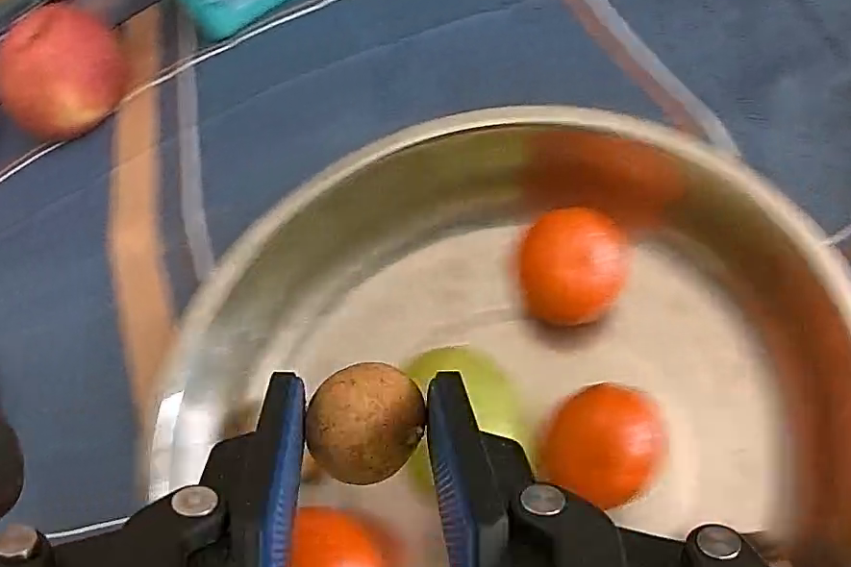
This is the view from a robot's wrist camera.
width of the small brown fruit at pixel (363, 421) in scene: 2.4cm.
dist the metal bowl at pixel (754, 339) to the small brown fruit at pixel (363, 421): 13.2cm.
